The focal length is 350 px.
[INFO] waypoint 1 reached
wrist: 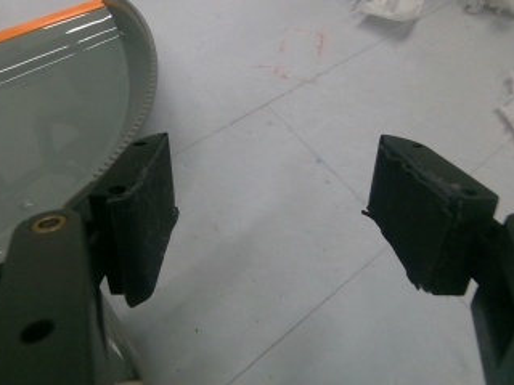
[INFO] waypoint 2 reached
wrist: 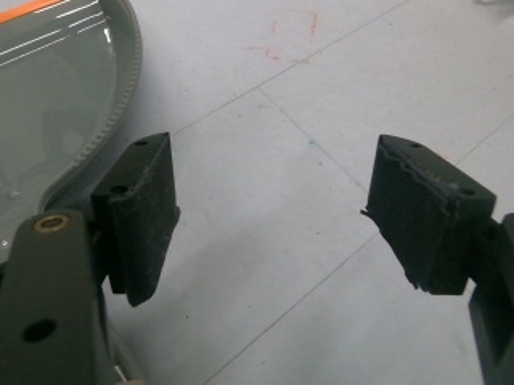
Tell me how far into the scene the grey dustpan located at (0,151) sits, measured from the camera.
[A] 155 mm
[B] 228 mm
[A]
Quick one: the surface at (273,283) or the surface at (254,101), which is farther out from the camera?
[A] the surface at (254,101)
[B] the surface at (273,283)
[A]
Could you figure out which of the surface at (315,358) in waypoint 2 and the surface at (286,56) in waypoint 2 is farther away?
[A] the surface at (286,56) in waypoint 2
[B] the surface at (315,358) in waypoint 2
[A]
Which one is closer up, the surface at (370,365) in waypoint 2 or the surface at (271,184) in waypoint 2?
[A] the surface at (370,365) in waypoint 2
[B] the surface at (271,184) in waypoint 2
[A]
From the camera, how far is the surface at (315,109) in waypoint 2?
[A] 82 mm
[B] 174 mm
[B]
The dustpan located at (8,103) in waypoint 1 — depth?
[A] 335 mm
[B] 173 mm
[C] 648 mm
[B]
